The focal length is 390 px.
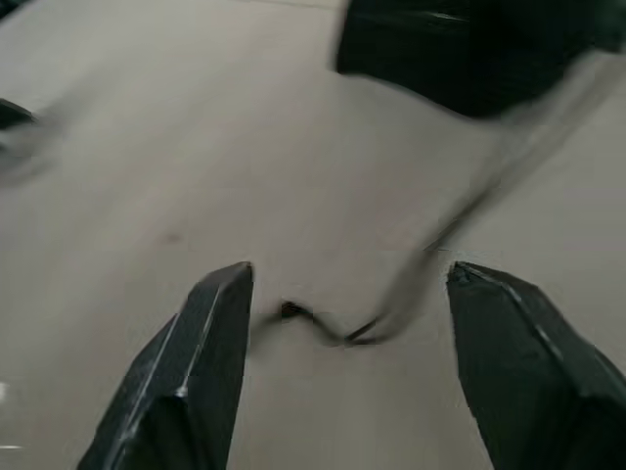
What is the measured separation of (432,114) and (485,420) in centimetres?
16.3

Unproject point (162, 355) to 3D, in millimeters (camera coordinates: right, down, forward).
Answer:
(-24, 20, 63)

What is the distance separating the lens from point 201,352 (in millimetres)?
63

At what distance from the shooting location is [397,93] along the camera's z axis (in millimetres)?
219

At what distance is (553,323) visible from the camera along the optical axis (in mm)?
66

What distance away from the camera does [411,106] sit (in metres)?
0.211

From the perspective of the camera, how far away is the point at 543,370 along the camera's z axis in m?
0.063

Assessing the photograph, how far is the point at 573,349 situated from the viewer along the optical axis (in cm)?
6.2

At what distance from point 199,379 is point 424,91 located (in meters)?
0.198

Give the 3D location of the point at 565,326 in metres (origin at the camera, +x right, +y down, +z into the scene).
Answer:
(0.045, 0.016, 0.066)

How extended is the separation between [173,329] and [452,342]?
2.92 inches

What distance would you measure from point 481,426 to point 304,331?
0.224ft

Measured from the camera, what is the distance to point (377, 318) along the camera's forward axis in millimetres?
129

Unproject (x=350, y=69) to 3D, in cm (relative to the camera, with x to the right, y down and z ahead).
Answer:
(2.7, -10.2, 23.8)

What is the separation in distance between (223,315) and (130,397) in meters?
0.021

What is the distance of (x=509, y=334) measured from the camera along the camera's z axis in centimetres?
7.1

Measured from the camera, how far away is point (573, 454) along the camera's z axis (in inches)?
2.37
